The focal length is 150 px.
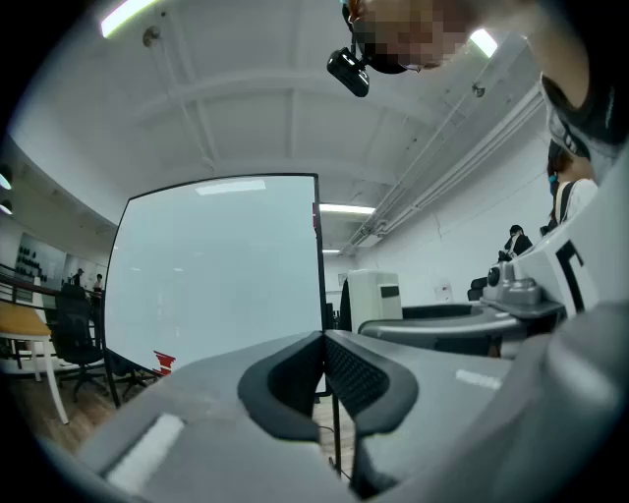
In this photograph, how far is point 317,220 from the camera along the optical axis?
1.987 ft

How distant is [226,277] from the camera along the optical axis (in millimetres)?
548

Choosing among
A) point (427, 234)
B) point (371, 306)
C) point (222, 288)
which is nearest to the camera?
point (371, 306)

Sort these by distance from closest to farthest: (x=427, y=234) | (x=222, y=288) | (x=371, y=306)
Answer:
(x=371, y=306)
(x=222, y=288)
(x=427, y=234)

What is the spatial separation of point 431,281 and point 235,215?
419.9 cm

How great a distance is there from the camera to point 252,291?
543 millimetres

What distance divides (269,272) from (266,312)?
0.511ft

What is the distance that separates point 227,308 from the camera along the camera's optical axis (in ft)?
1.68

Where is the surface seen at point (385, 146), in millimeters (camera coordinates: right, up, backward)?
(1609, 2445, -2802)

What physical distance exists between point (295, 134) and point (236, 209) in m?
3.03

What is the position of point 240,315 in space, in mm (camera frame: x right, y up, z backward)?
(-291, -244, -510)

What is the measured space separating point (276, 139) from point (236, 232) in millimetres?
3181

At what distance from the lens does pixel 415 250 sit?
378.3 cm

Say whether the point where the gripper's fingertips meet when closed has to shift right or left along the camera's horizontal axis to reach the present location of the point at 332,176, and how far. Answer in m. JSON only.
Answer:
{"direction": "right", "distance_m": 0.432}

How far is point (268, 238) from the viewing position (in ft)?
1.99

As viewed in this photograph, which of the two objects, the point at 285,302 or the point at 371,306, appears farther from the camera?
the point at 285,302

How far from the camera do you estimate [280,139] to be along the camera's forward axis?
269.4cm

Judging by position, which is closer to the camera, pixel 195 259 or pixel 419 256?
pixel 195 259

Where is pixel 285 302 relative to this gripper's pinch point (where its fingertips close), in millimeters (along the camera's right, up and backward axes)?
(-122, -133, -427)

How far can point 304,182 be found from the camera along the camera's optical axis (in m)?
0.68

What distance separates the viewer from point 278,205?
643 millimetres

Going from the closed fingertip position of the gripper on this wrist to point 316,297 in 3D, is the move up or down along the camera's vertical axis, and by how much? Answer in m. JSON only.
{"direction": "down", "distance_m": 0.116}

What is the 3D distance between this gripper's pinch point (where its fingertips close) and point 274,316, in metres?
0.48

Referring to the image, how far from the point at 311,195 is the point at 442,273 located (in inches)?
147.45

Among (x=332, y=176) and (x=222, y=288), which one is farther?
(x=332, y=176)

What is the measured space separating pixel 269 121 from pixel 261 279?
3307 mm

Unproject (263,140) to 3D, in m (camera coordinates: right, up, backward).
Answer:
(-1.126, 2.429, -2.670)
